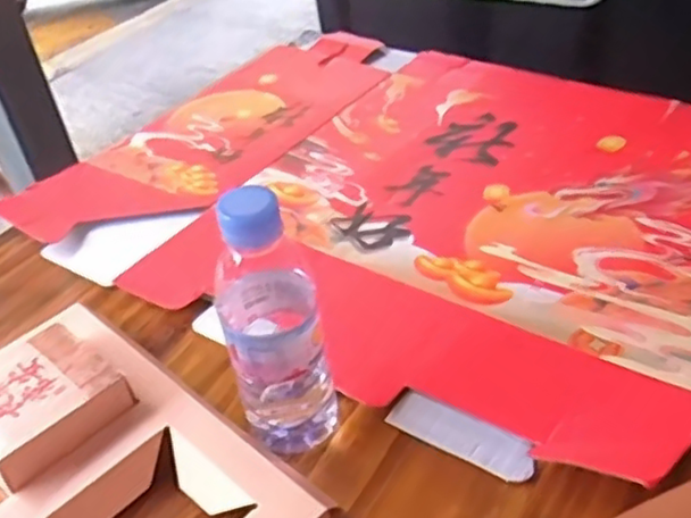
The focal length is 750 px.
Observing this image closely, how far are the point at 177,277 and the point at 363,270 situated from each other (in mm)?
149

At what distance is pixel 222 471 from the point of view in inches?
17.83

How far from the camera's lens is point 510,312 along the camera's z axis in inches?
21.87

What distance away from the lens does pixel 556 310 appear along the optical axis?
551mm

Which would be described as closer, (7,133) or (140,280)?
(140,280)

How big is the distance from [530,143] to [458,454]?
38.8 cm

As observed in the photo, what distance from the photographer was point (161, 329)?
0.59 m

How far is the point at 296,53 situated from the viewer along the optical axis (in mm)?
964

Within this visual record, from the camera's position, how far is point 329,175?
73.6 centimetres

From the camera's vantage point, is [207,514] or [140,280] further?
[140,280]

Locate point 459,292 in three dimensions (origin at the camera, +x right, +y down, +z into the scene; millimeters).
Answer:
(89, 26, 576)

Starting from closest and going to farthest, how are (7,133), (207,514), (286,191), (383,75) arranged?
1. (207,514)
2. (286,191)
3. (383,75)
4. (7,133)

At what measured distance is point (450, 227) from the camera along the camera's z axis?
643mm

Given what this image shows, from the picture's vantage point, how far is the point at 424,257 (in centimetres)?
61.3

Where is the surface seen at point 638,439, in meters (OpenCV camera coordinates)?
(0.177, 0.109, 0.443)

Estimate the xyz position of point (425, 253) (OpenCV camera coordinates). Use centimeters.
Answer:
(6.6, -0.4, 61.7)

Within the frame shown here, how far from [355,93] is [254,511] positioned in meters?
0.55

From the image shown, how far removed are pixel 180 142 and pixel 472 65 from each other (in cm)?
35.5

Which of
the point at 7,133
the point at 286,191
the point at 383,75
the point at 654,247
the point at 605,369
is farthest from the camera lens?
the point at 7,133

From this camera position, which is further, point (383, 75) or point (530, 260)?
point (383, 75)

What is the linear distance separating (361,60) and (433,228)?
36.3cm

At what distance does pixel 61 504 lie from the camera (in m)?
0.46

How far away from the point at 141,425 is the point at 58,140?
2.596 ft
